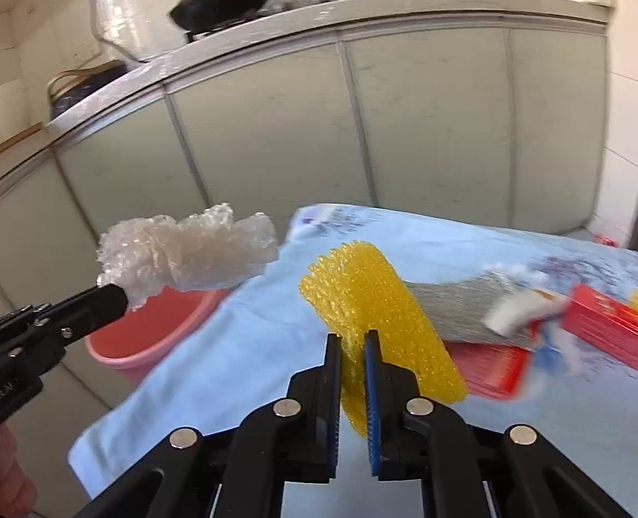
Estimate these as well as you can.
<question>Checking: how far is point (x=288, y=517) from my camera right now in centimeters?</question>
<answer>Roughly 17.5 cm from the viewpoint.</answer>
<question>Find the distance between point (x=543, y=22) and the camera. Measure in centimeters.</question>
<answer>Looks like 52.5 cm.</answer>
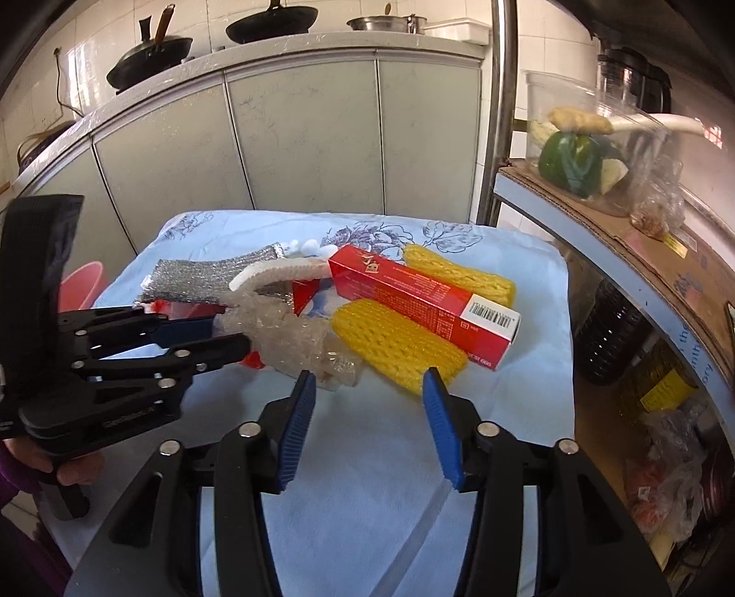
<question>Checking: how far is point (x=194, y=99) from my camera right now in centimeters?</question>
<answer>Roughly 44.4 cm from the viewpoint.</answer>
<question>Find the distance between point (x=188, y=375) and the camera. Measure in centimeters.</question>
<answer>Looks like 11.2 cm.</answer>
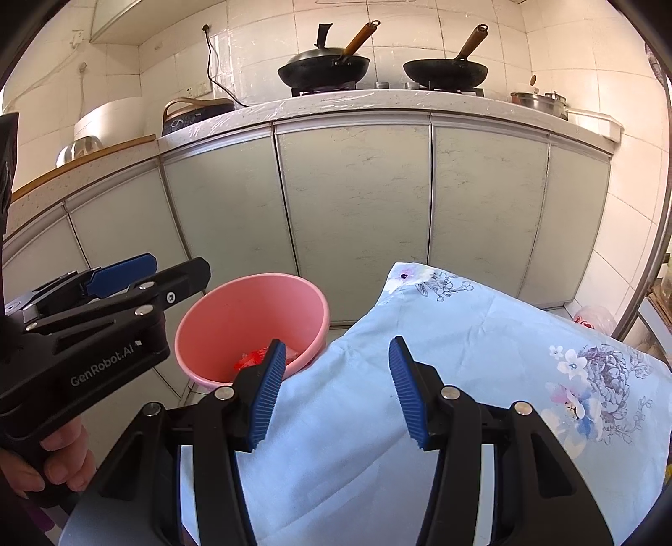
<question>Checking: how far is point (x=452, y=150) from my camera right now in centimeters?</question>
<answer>Roughly 55.6 cm from the viewpoint.</answer>
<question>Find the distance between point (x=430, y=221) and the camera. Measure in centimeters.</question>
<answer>Looks like 67.4 cm.</answer>
